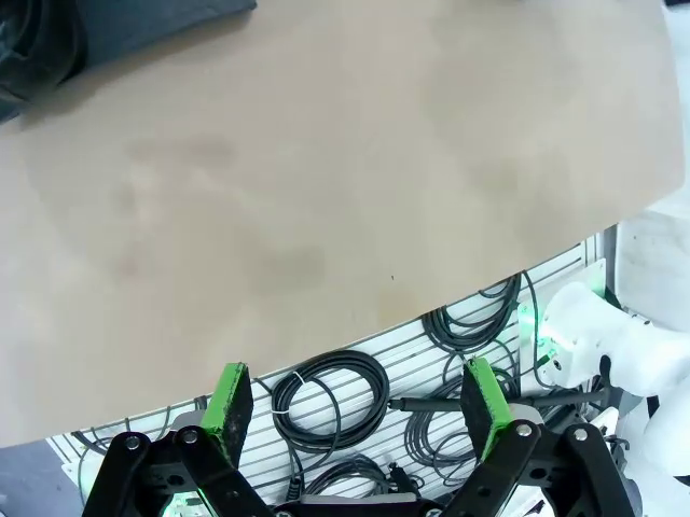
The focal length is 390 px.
Determine whether pixel (x=65, y=263) or pixel (x=90, y=485) is closer to the camera.
Answer: pixel (x=65, y=263)
Can you measure pixel (x=90, y=485) to pixel (x=375, y=106)?
Answer: ~0.706 metres
Of the two, pixel (x=375, y=106) and pixel (x=398, y=379), which is closest to the camera?
Answer: Pixel (x=375, y=106) is in front.
Pixel (x=130, y=246) is less than 0.4 metres from camera, true? Yes or no?
Answer: Yes.
